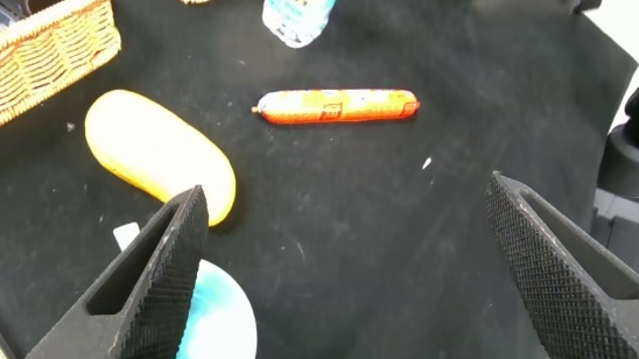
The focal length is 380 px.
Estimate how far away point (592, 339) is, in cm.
7.4
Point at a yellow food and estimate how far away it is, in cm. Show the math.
Location: (151, 148)
Edges: (88, 111), (235, 195)
Span in pixels = sqrt((235 - 88)^2 + (195 - 111)^2) = 169 px
True span: about 11.2 cm
Distance = focal length * true span / span in pixels = 380 * 11.2 / 169 = 25.2 cm
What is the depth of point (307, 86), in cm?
36.9
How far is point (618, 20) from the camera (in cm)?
62.2
